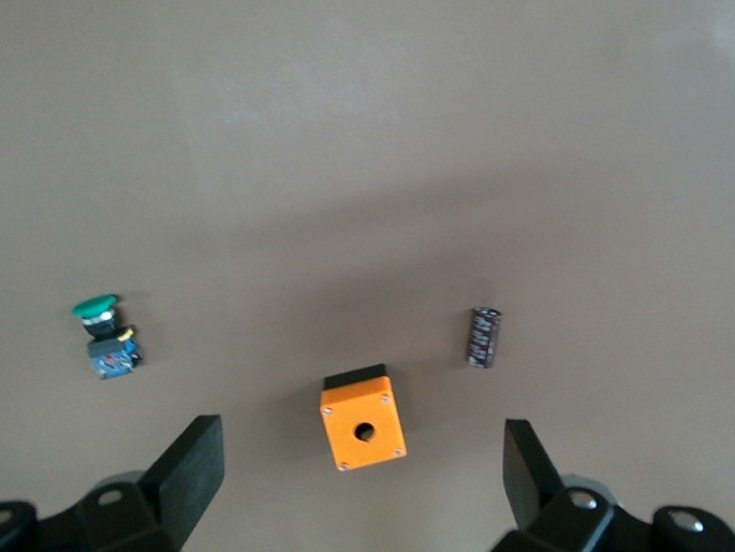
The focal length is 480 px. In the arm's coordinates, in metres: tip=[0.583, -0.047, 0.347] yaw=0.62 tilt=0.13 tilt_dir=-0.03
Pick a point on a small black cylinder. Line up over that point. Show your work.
Small black cylinder: pixel (485, 335)
Spot straight below the gripper: (351, 248)
Offset right in the image: about 0.142 m
Offset up in the image: about -0.097 m
Image right, in the arm's axes = (cos(yaw), sin(yaw)) = (cos(0.62), sin(0.62)) = (0.814, 0.581)
Image up, in the arm's axes = (-sin(yaw), cos(yaw)) = (-0.581, 0.814)
Move = offset right * image right + offset up * image up = 0.142 * (0.814, 0.581) + (-0.097) * (-0.581, 0.814) = (0.172, 0.004) m
Target = tip + move = (0.583, -0.047) + (0.172, 0.004) = (0.755, -0.043) m
Length of the move = sqrt(0.172^2 + 0.004^2) = 0.172 m
Lined up to begin with (within 0.02 m)? 0.172 >= 0.02, so no
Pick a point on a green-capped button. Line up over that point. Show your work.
Green-capped button: pixel (103, 331)
Spot straight below the gripper: (351, 248)
Offset right in the image: about -0.244 m
Offset up in the image: about -0.070 m
Image right, in the arm's axes = (cos(yaw), sin(yaw)) = (cos(0.62), sin(0.62)) = (0.814, 0.581)
Image up, in the arm's axes = (-sin(yaw), cos(yaw)) = (-0.581, 0.814)
Move = offset right * image right + offset up * image up = -0.244 * (0.814, 0.581) + (-0.070) * (-0.581, 0.814) = (-0.158, -0.199) m
Target = tip + move = (0.583, -0.047) + (-0.158, -0.199) = (0.425, -0.246) m
Length of the move = sqrt((-0.158)^2 + (-0.199)^2) = 0.254 m
Lined up to begin with (within 0.02 m)? 0.254 >= 0.02, so no
